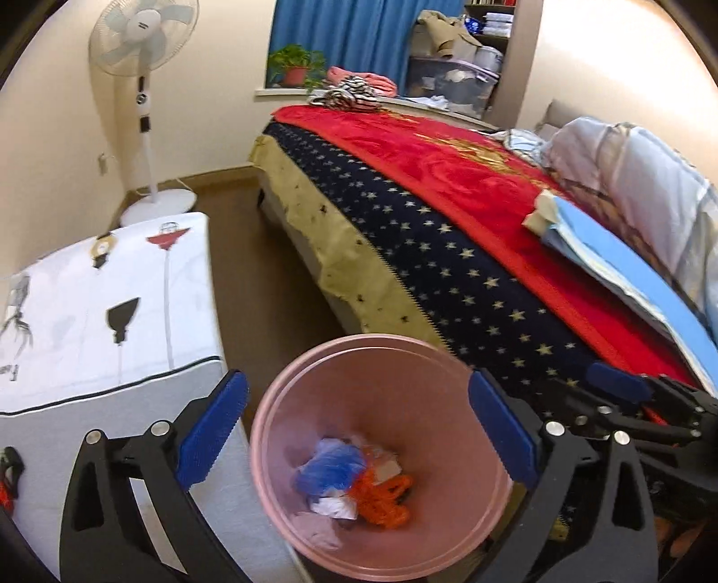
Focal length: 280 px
Point to a pink bin.
=> column 382, row 453
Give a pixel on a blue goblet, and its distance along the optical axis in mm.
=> This image doesn't seem to have a blue goblet in it.
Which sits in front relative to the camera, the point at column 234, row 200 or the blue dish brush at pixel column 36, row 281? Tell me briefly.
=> There isn't a blue dish brush in this view.
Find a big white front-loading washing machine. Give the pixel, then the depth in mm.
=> This photo doesn't show any big white front-loading washing machine.
